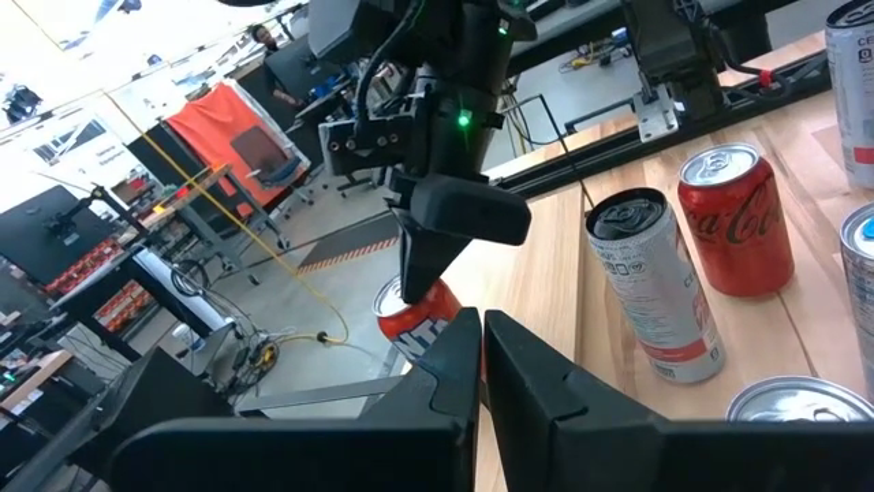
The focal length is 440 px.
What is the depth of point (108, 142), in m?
4.706
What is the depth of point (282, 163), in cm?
530.8
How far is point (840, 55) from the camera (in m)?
0.346
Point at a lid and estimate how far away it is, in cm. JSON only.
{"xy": [724, 163], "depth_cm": 33.5}
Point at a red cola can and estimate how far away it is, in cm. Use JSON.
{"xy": [729, 197], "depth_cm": 32.4}
